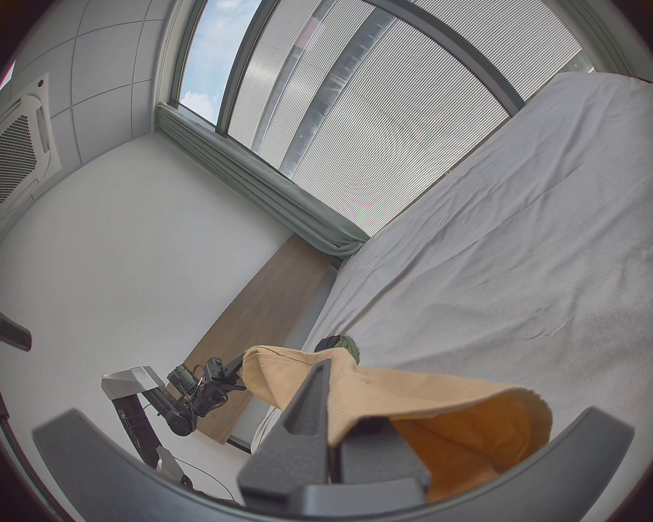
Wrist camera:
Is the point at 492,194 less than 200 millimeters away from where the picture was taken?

No

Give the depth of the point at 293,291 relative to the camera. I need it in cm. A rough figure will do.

127 centimeters

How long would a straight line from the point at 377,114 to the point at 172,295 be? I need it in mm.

1626 millimeters

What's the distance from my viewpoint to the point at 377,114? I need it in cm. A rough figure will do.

94 centimeters

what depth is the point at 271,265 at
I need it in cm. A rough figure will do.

130 centimeters

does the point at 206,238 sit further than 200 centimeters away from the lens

No

